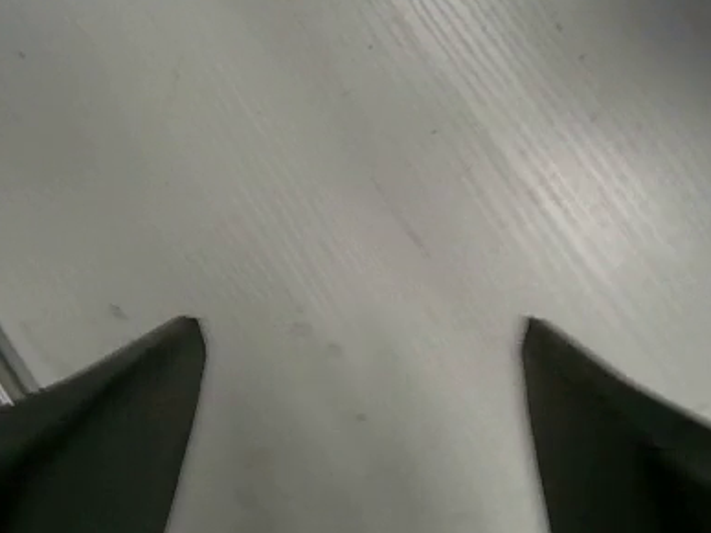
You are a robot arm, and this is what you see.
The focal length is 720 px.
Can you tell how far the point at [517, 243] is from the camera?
10.5 inches.
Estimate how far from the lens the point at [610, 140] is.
About 10.4 inches.
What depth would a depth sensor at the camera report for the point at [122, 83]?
Roughly 11.2 inches from the viewpoint.
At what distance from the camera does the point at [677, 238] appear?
10.3 inches from the camera.
